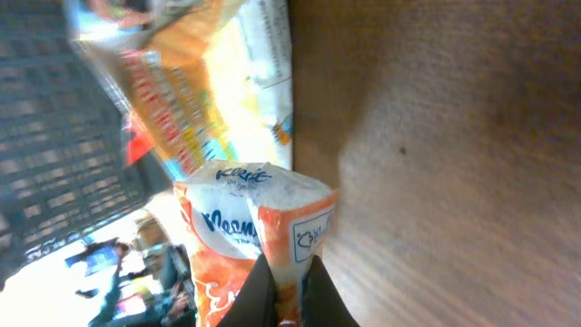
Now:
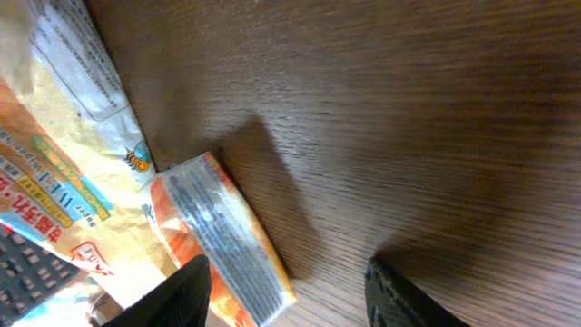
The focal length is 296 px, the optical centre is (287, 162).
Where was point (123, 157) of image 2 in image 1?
[272, 127]
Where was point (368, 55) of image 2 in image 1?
out of view
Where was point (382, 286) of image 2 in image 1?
on the gripper
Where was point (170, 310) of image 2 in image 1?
on the gripper
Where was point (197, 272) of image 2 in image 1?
on the gripper
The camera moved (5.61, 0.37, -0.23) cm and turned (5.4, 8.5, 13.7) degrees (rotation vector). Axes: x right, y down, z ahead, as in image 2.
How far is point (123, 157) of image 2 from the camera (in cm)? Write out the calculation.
Same point in image 1: (272, 127)
Lens distortion: small
Corrected for the turn = (272, 127) rotated by (-5.4, -8.5, -13.7) degrees = (223, 164)
Parallax in x = 223 - 123 = 100 px
Pixels from centre = 223 - 287 = -64 px
Depth = (focal length * move right - pixels from centre * move ahead) / parallax = (296 * 5.61 - (-64) * (-0.23)) / 100 = (1660.56 - 14.72) / 100 = 1645.84 / 100 = 16.5 cm
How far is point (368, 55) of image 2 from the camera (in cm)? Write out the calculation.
Same point in image 1: out of view, so can't triangulate
Depth ~ 6.5 cm
